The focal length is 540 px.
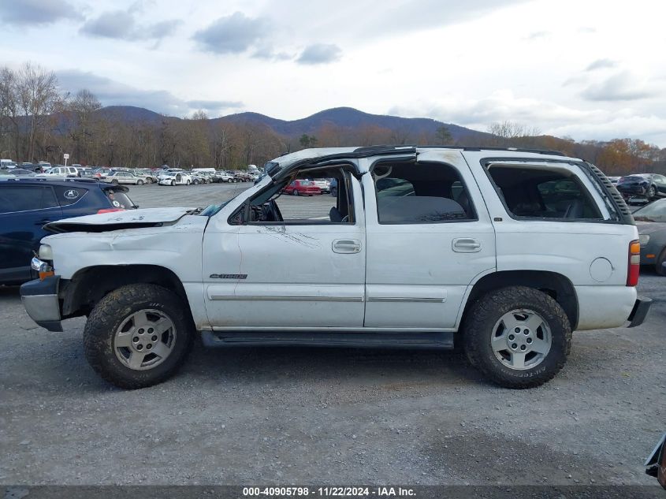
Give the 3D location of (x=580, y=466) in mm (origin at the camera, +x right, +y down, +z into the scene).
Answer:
(1520, 1331, 3314)

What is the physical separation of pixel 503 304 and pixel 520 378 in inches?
24.9

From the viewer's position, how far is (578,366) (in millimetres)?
5023

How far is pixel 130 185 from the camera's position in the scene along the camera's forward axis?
2267 inches

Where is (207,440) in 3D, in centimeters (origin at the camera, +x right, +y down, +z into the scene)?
(-84, 128, 362)

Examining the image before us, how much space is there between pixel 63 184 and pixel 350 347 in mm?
5736

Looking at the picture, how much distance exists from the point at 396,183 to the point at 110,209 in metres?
5.09

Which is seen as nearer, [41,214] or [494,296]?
[494,296]

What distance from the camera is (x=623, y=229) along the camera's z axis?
4.45 metres

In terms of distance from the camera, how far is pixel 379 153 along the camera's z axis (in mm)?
4527

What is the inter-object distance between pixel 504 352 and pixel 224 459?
7.95 feet

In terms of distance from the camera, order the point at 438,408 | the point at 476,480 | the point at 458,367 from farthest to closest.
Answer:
1. the point at 458,367
2. the point at 438,408
3. the point at 476,480

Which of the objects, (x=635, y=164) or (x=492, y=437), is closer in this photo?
(x=492, y=437)

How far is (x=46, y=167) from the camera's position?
57.2m

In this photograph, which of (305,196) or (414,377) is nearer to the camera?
(414,377)

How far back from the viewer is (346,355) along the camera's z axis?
17.2 feet

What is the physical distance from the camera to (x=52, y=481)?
10.2 feet

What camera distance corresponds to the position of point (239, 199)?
4.46 meters

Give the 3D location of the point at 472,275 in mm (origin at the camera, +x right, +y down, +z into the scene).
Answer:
(1120, 209, 4332)

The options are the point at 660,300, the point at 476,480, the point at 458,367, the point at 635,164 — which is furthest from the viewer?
the point at 635,164

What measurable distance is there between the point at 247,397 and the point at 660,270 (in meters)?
8.06

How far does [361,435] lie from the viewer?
368cm

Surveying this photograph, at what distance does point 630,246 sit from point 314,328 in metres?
2.67
